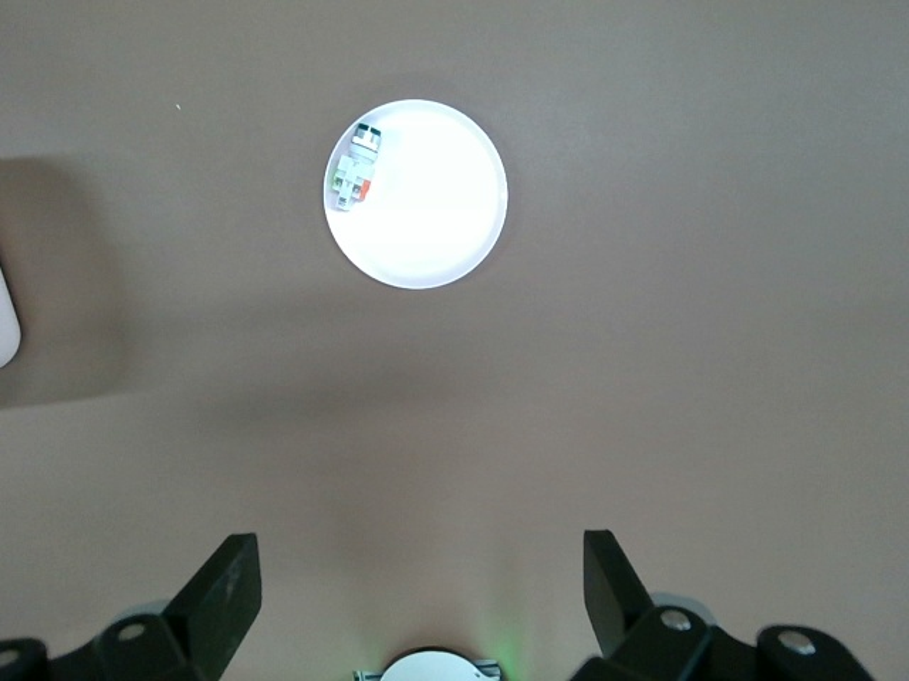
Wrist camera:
How far does the camera sit from the small green-and-white component?
[A] 32.2 centimetres [B] 19.8 centimetres [C] 85.4 centimetres [D] 52.5 centimetres
Answer: D
Let's figure out how wide the pink plate is.
[A] 29.3 centimetres [B] 73.7 centimetres [C] 18.5 centimetres [D] 46.5 centimetres
Answer: C
From this vantage point, how far off is the box?
[A] 56.5 centimetres [B] 118.1 centimetres [C] 27.1 centimetres [D] 246.6 centimetres
Answer: A
I'd like the distance from the camera to the pink plate.
[A] 13.9 centimetres [B] 28.1 centimetres [C] 56.6 centimetres
Answer: C
